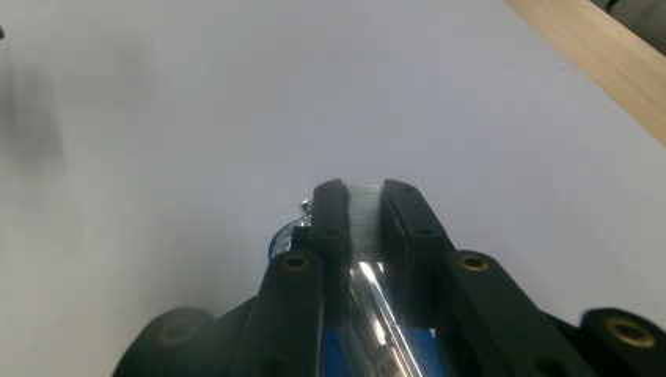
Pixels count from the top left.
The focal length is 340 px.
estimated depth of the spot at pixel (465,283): 6 cm
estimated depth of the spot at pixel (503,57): 25 cm
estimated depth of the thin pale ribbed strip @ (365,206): 10 cm
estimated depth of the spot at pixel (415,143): 21 cm
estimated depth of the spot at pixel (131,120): 23 cm
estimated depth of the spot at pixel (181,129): 22 cm
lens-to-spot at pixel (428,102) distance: 23 cm
